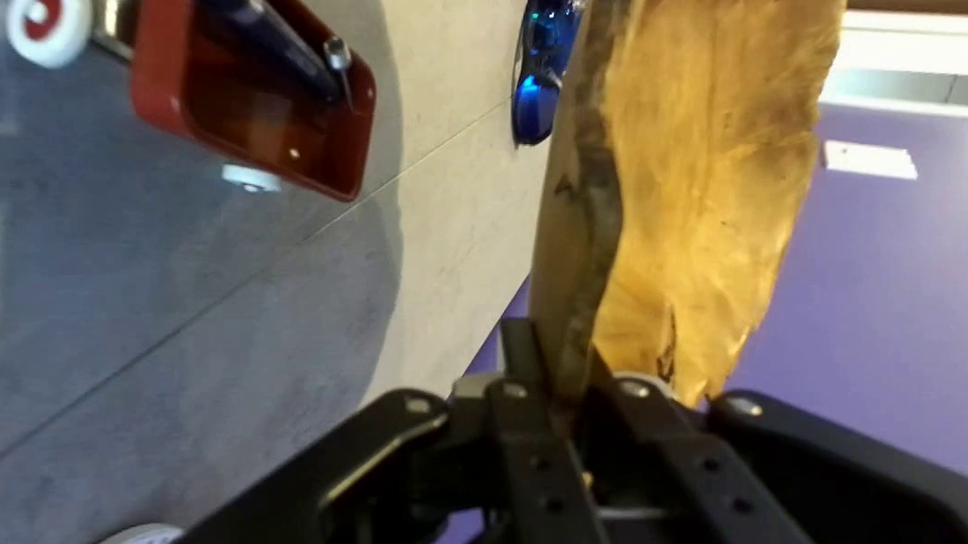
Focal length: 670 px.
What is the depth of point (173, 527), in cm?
24.3
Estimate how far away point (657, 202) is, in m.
0.162
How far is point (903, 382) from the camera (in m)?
0.523
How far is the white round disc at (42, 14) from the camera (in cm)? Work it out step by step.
Real size: about 2.0 cm
Opposite edges: (10, 0), (89, 36)
Size in the image = sqrt((89 - 10)^2 + (36 - 0)^2) = 87 px
Distance from the camera = focal length * real size / size in the image = 670 * 2.0 / 87 = 15.4 cm
